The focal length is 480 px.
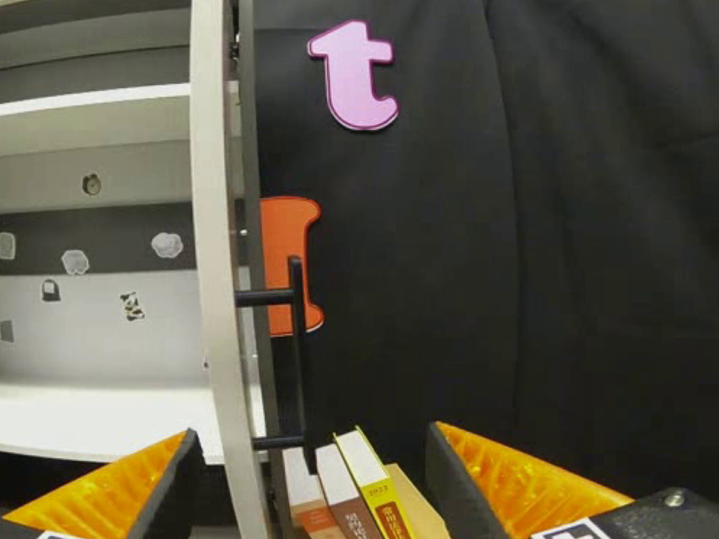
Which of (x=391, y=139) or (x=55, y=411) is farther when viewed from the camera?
(x=391, y=139)

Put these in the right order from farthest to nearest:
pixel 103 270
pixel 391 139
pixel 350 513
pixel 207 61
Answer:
pixel 391 139 → pixel 103 270 → pixel 350 513 → pixel 207 61

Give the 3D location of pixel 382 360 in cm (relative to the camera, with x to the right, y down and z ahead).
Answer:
(2.3, 9.8, 43.0)

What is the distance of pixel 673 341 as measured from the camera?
0.303 m

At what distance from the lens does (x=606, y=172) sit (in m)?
0.355

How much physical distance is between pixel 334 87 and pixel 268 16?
102 mm

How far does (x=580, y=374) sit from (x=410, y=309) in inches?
7.19

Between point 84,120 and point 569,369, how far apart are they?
0.451 meters

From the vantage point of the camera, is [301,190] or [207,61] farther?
[301,190]

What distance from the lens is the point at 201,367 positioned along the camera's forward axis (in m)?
0.326

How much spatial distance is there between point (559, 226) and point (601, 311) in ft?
0.333

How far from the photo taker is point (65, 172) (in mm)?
276

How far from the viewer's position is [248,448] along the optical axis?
8.9 centimetres

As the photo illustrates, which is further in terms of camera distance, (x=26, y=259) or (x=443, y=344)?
(x=443, y=344)

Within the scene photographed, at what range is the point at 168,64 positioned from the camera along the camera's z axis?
286 millimetres

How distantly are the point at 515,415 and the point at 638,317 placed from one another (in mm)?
199

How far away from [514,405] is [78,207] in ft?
1.539

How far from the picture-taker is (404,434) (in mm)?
442

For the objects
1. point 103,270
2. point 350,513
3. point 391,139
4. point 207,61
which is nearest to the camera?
point 207,61

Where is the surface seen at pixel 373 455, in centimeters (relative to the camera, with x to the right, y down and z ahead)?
(1.1, 12.3, 25.0)

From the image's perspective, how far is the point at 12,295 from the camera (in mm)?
276

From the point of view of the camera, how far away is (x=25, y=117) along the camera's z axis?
16.5 cm

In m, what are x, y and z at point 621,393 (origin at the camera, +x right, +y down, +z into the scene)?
(0.233, 0.129, 0.352)
